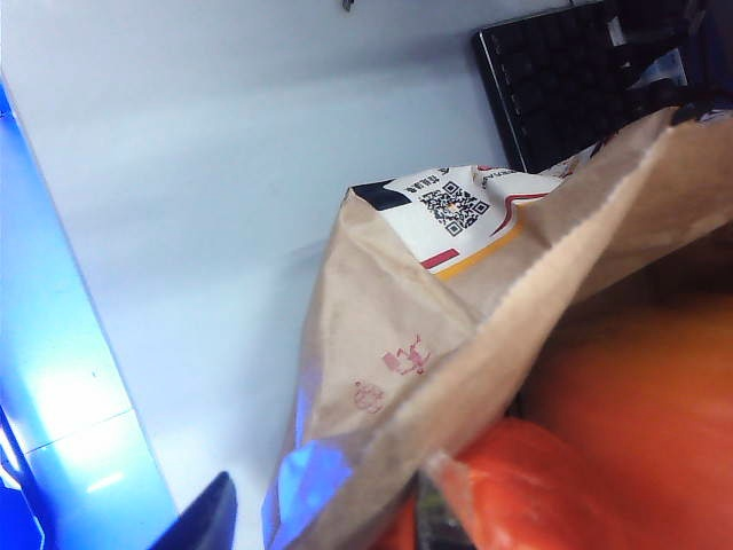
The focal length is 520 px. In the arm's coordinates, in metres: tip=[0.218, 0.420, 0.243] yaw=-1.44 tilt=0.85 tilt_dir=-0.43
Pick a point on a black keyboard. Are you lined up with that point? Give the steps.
Black keyboard: pixel (573, 80)
Going straight down, the gripper lands at: (149, 385)
Error right in the image: about 0.286 m
Error up in the image: about 0.234 m
Image right, in the arm's axes = (cos(yaw), sin(yaw)) = (cos(-1.44), sin(-1.44)) = (0.130, -0.991)
Image up, in the arm's axes = (-sin(yaw), cos(yaw)) = (0.991, 0.130)
Move = error right * image right + error up * image up = 0.286 * (0.130, -0.991) + 0.234 * (0.991, 0.130) = (0.269, -0.253) m
Goal = tip + move = (0.218, 0.420) + (0.269, -0.253) = (0.487, 0.167) m
Length of the move = sqrt(0.269^2 + (-0.253)^2) = 0.369 m
Lined up (within 0.02 m)? 0.369 >= 0.02, so no
